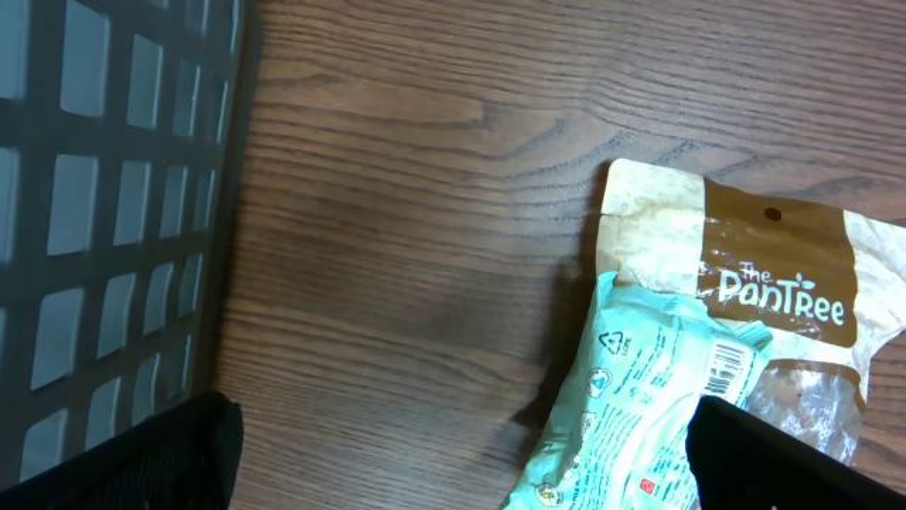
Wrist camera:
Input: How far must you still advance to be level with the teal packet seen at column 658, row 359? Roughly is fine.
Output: 7 cm
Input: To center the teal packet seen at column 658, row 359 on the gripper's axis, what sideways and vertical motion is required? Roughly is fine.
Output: right 8 cm and down 4 cm
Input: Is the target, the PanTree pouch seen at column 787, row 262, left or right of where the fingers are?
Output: right
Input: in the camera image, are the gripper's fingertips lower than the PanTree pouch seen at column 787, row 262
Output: yes
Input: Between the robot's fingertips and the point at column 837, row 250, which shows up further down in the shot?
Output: the robot's fingertips
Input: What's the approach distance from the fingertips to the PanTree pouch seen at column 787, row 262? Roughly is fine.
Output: 10 cm
